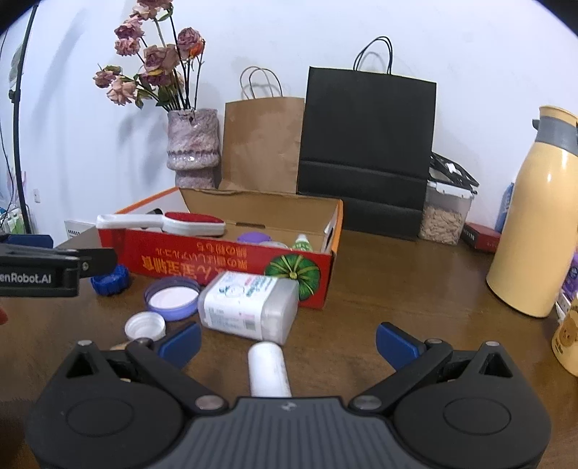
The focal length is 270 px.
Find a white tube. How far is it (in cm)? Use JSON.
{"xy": [269, 372], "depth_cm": 18.0}
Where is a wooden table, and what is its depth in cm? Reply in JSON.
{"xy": [397, 289], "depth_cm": 33.9}
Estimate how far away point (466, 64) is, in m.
0.388
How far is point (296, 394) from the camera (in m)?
0.192
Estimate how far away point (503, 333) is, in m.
0.250
